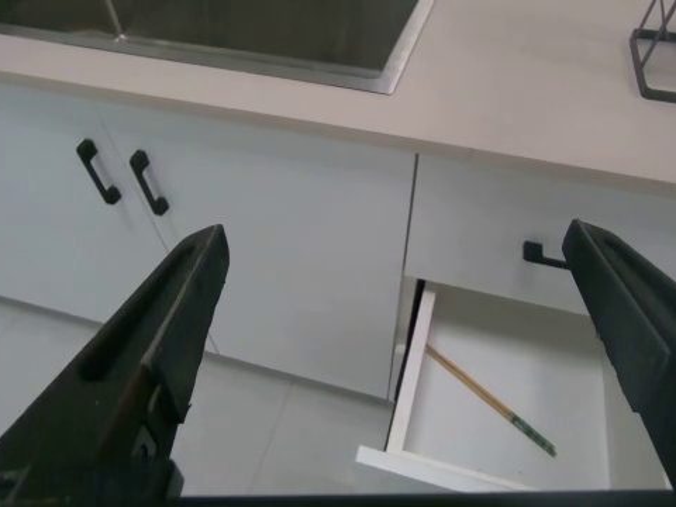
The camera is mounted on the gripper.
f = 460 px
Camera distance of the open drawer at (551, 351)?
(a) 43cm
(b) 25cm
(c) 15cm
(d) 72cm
d
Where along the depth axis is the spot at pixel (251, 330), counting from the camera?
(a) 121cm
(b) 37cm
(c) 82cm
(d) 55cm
c
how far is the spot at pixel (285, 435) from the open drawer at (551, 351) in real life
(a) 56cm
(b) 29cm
a
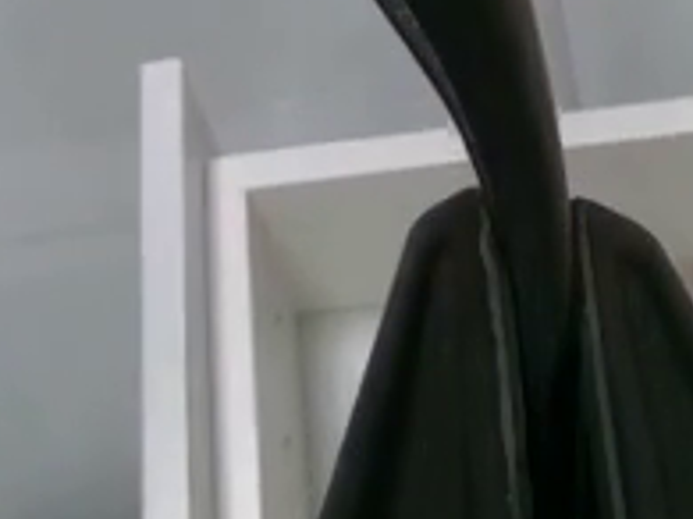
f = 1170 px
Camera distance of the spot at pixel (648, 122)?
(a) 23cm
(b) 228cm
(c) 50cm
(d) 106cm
c
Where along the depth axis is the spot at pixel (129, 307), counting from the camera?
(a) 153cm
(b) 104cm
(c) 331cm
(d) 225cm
b
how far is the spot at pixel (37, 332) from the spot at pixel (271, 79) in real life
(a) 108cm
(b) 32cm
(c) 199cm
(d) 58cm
b
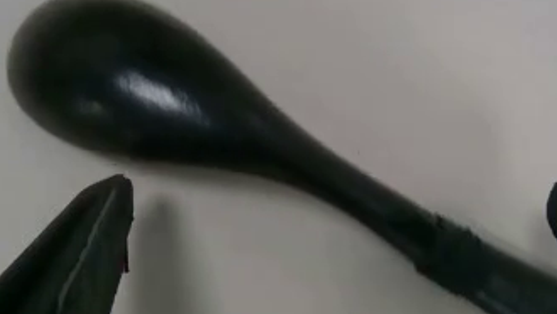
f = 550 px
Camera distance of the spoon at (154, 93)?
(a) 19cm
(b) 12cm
b
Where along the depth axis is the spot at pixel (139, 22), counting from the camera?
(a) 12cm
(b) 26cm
a
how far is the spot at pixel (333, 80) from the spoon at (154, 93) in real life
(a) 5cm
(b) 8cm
a
